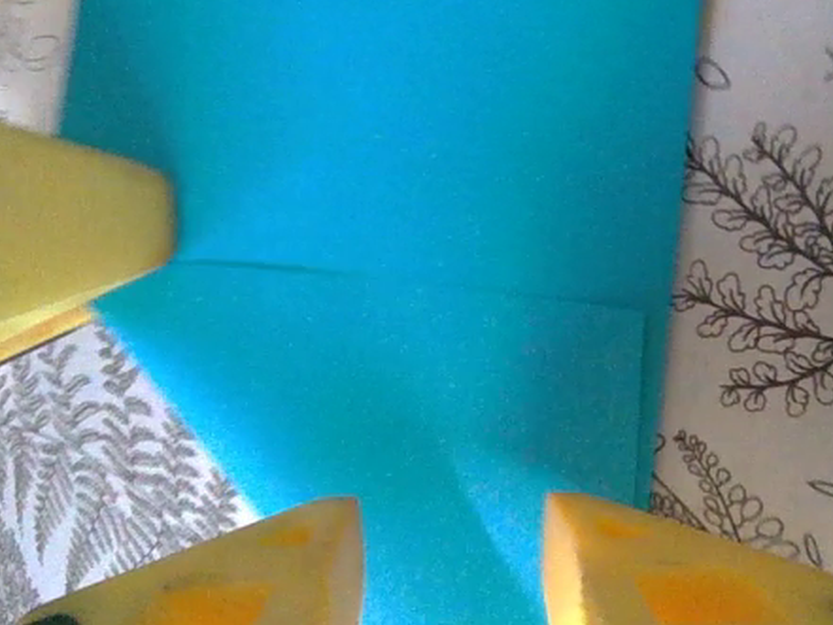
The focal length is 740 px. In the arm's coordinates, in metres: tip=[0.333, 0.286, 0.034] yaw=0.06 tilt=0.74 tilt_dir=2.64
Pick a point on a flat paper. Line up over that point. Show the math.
Flat paper: pixel (401, 82)
Where the gripper would land: (524, 488)
Error right in the image ≈ -0.017 m
Error up in the image ≈ 0.060 m
Image right, in the arm's axes = (cos(yaw), sin(yaw)) = (cos(0.06), sin(0.06)) = (0.998, 0.060)
Image up, in the arm's axes = (-sin(yaw), cos(yaw)) = (-0.060, 0.998)
Move = error right × image right + error up × image up = -0.017 × (0.998, 0.060) + 0.060 × (-0.060, 0.998) = (-0.021, 0.059) m
Goal = tip + move = (0.333, 0.286) + (-0.021, 0.059) = (0.312, 0.345) m
Length of the move = √((-0.021)² + 0.059²) = 0.063 m
Lined up already (within 0.02 m)? 0.063 ≥ 0.02, so no
